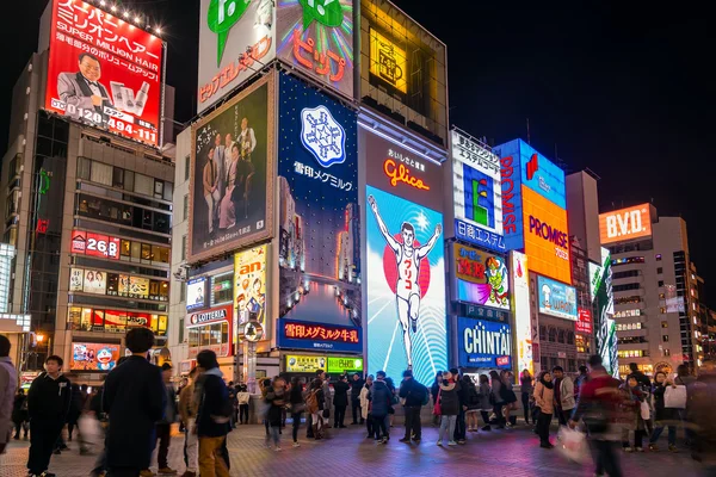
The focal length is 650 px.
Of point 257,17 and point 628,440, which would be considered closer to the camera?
point 628,440

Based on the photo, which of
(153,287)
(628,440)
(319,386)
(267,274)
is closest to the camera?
(628,440)

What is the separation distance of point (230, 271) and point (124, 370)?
30.8m

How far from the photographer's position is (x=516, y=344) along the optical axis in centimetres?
5025

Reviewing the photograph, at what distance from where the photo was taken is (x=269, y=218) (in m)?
32.5

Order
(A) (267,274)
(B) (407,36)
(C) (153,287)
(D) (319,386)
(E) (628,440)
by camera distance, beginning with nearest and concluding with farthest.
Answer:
(E) (628,440)
(D) (319,386)
(A) (267,274)
(B) (407,36)
(C) (153,287)

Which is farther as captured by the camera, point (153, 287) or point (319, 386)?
point (153, 287)

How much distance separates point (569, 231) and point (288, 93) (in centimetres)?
4681

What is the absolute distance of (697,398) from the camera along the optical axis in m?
5.97

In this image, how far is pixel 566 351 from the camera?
191 feet

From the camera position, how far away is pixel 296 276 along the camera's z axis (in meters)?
32.6

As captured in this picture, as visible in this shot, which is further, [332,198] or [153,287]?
[153,287]

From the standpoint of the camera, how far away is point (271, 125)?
110ft

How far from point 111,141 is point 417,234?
28993 mm

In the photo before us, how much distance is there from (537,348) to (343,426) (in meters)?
36.2

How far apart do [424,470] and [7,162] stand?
5503cm

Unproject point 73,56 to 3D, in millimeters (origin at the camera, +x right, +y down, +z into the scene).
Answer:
(-22068, -14111, 50312)

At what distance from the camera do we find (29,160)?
50531 mm

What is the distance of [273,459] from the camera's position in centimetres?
1202

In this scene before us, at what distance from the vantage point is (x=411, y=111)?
45375mm

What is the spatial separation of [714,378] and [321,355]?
2840cm

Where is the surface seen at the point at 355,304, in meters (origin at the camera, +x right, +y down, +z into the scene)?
(-0.16, 3.62, 35.47)

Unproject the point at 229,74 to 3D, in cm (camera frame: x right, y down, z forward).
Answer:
(-748, -956, 3781)
